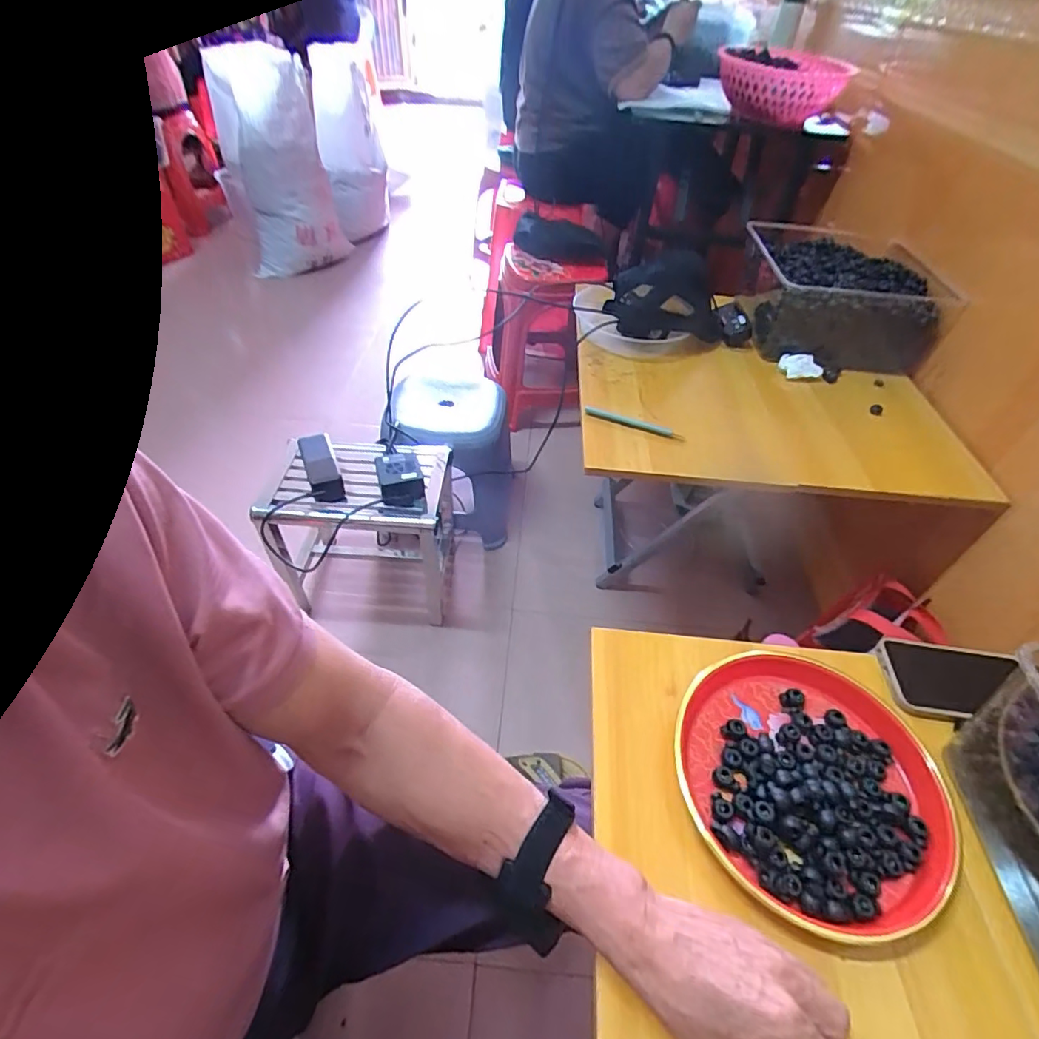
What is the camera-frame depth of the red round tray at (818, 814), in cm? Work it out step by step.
Edges: (820, 664), (821, 937)
True size across the view ~ 23.5 cm
Size in pixels = sqrt((821 - 820)**2 + (937 - 664)**2) = 273 px
Focal length ~ 530 px
Distance from the camera = focal length * true size / size in pixels = 530 * 23.5 / 273 = 45.6 cm
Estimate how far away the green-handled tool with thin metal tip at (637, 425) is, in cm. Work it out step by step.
Edges: (584, 410), (678, 436)
True size across the view ~ 14.8 cm
Size in pixels = sqrt((678 - 584)**2 + (436 - 410)**2) = 98 px
Distance from the camera = focal length * true size / size in pixels = 530 * 14.8 / 98 = 80.0 cm
